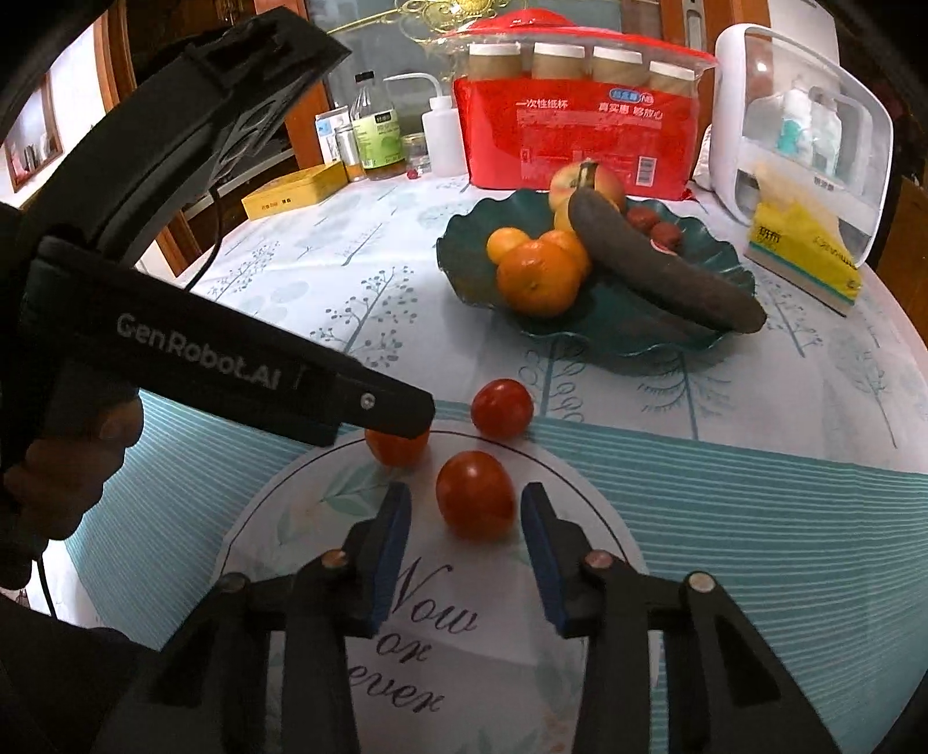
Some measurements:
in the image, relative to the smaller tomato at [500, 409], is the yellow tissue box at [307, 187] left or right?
left
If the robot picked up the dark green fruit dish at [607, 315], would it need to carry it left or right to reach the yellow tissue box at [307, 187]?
left
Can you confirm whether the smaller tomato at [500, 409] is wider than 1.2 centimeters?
yes
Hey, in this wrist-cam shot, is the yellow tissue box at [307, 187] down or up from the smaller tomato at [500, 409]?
up
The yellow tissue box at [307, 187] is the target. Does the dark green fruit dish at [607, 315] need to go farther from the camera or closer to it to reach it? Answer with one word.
farther
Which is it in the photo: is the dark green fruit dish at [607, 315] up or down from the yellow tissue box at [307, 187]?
down
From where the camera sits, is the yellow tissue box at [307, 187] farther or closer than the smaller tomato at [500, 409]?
farther
